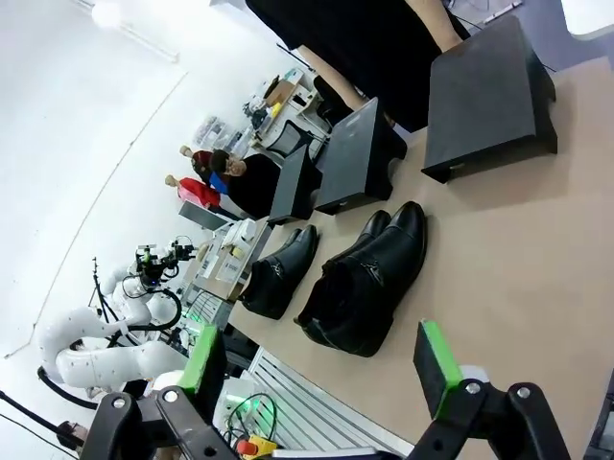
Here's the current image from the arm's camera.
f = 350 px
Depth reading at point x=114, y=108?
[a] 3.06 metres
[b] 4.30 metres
b
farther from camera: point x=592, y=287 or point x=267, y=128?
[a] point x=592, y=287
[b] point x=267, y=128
b
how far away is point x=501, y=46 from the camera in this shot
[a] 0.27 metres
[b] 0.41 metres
b
